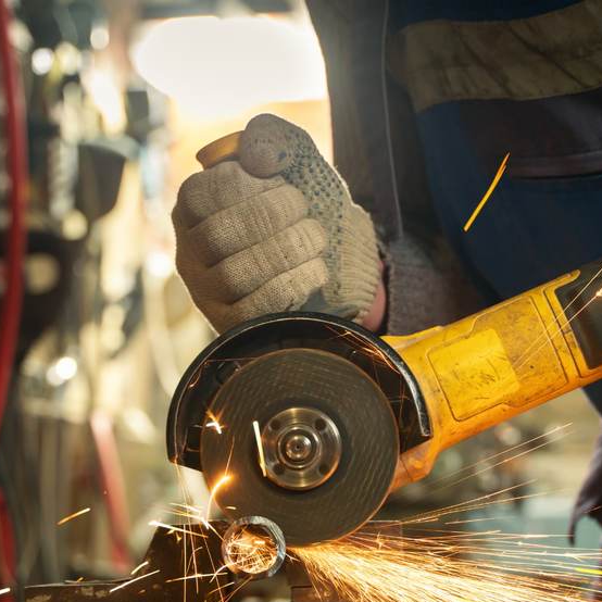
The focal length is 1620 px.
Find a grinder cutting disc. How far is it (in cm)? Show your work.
Location: (301, 443)
Endpoints: (210, 406), (390, 480)
Size in pixels = sqrt((390 - 210)^2 + (480 - 406)^2) = 195 px
Actual size: about 11.7 cm
Distance from the camera = focal length * actual size / size in pixels = 1620 * 11.7 / 195 = 97.2 cm
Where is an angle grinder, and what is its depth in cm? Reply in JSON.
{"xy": [390, 396], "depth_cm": 99.7}
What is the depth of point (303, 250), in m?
1.049
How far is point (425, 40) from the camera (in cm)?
112.7
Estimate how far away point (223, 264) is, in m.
1.041
